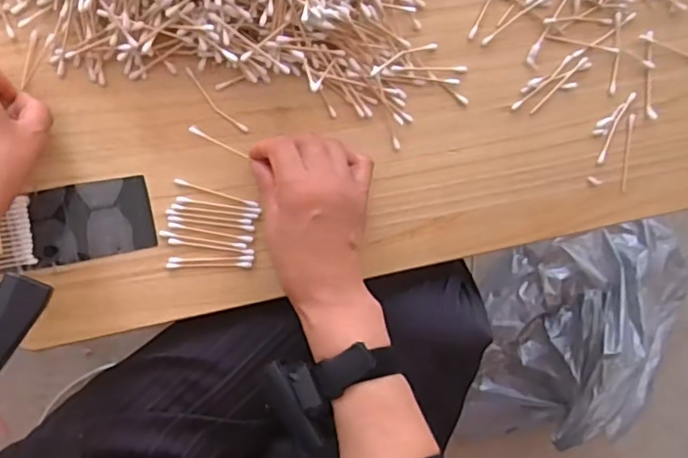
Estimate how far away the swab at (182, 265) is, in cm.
49.1
